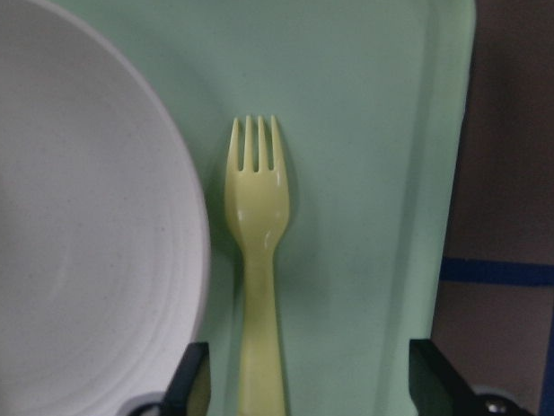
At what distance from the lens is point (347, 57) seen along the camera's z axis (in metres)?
0.174

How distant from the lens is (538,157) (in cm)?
17.7

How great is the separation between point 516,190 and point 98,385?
19.7cm

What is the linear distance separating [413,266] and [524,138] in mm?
72

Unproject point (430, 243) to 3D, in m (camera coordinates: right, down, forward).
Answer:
(0.064, 0.015, 0.174)

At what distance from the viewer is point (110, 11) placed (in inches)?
6.80

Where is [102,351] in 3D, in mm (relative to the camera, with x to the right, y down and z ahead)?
(-75, 62, 178)

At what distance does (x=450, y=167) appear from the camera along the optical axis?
6.88 inches

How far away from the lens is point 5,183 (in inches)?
6.82

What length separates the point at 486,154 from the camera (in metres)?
0.177

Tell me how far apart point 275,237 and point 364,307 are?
0.161ft

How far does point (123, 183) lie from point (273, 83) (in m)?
0.075

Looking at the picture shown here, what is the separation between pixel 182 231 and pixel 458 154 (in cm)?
12.0

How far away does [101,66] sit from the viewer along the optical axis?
0.154 meters

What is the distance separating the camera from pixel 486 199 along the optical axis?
0.584 ft

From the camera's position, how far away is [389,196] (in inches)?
6.94

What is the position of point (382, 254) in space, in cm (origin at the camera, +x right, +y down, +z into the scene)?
(4.5, 2.0, 17.7)

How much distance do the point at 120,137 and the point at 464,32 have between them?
0.482 feet
